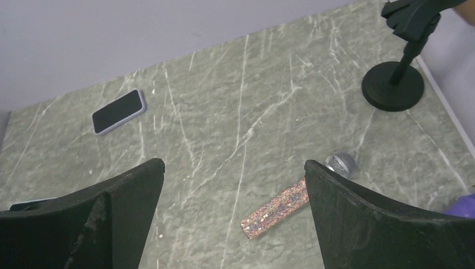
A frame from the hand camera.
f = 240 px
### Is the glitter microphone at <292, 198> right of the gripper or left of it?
right

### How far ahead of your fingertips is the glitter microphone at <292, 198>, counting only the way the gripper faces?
~105mm

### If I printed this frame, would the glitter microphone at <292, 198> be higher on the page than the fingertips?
no

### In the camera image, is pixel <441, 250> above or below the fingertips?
below

